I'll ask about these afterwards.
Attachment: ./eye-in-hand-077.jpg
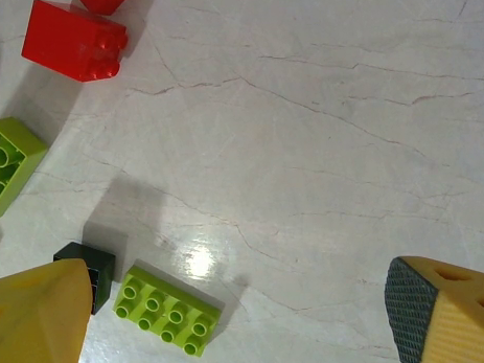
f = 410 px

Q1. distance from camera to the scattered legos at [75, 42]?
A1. 20.9 cm.

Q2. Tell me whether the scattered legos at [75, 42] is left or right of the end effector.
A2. Left.

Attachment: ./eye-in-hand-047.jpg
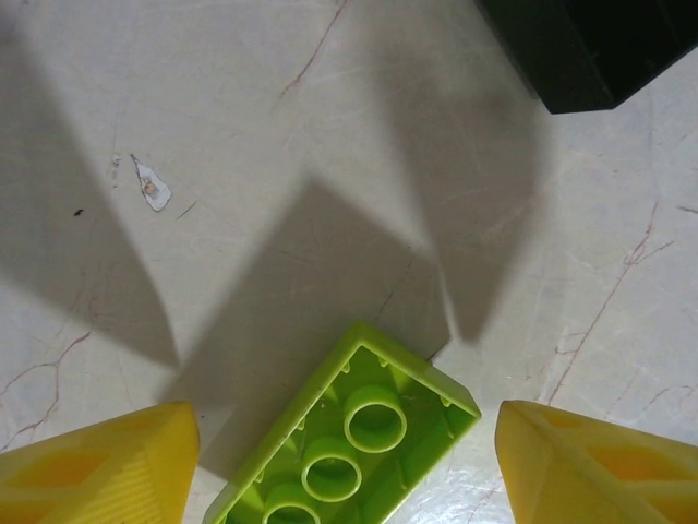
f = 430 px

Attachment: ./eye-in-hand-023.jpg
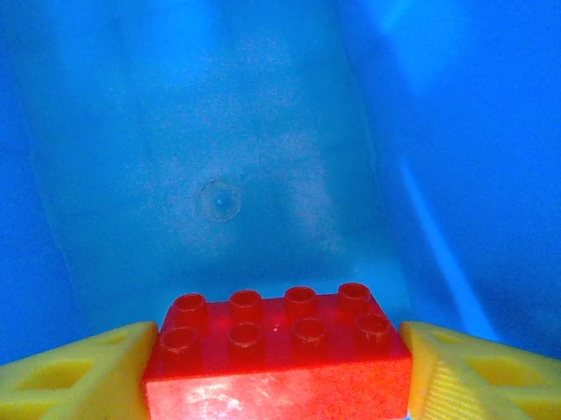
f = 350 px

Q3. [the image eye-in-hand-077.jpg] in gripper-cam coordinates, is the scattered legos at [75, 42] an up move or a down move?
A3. Up.

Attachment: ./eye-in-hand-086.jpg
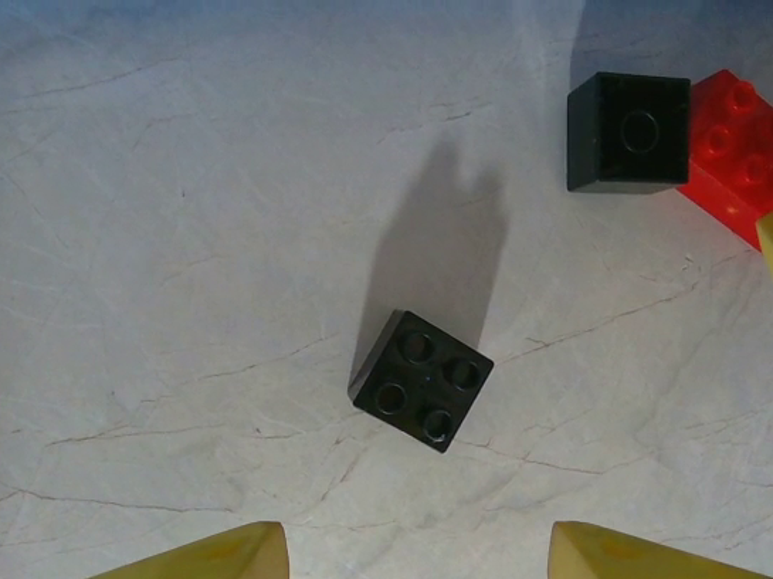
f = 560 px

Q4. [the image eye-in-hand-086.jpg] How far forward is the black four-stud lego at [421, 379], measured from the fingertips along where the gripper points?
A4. 7.2 cm.

